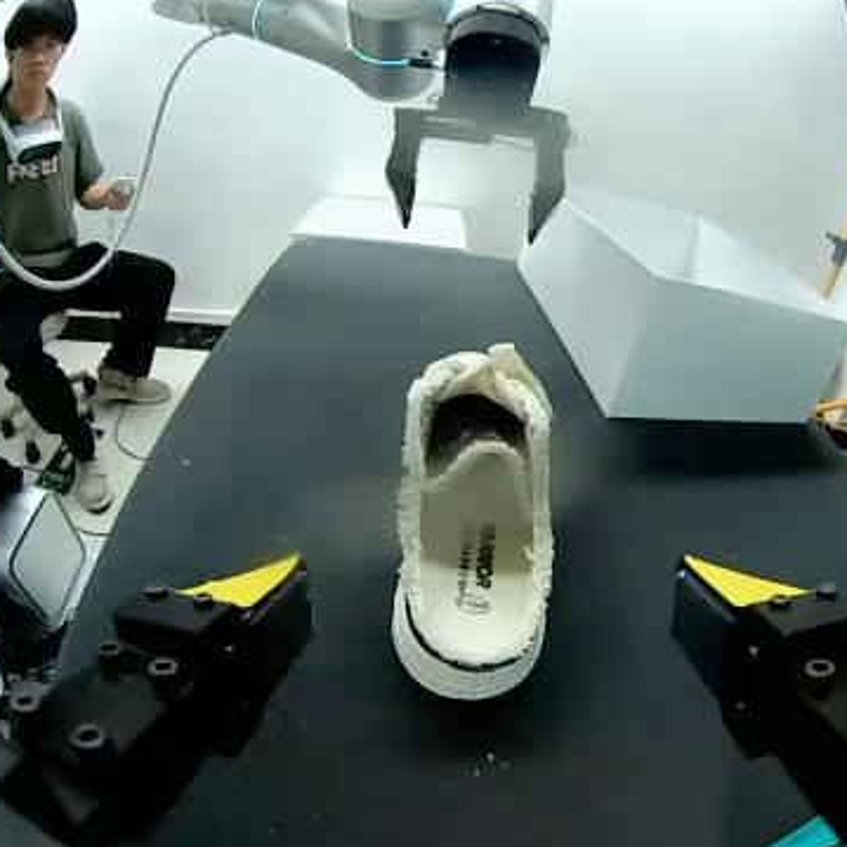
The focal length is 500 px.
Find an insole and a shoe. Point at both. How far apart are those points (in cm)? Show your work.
Insole: pixel (477, 569), depth ≈ 23.0 cm
Shoe: pixel (473, 515), depth ≈ 24.8 cm
Difference in the image plane ≈ 2.3 cm
Depth difference = 24.8 - 23.0 = 1.8 cm
Straight-line distance = sqrt(difference in the image plane^2 + depth difference^2) = sqrt(2.3^2 + 1.8^2) = 2.9 cm
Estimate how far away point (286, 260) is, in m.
0.619
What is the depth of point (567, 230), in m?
0.552
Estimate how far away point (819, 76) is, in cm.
123.0
